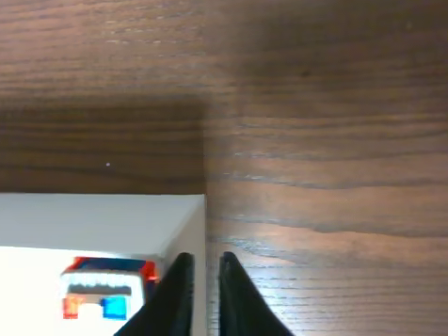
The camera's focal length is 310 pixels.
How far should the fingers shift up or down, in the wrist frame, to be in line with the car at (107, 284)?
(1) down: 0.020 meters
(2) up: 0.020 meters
1
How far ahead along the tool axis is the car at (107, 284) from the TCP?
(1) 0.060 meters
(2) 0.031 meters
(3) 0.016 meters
3
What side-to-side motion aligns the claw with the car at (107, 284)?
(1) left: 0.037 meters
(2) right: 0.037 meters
1
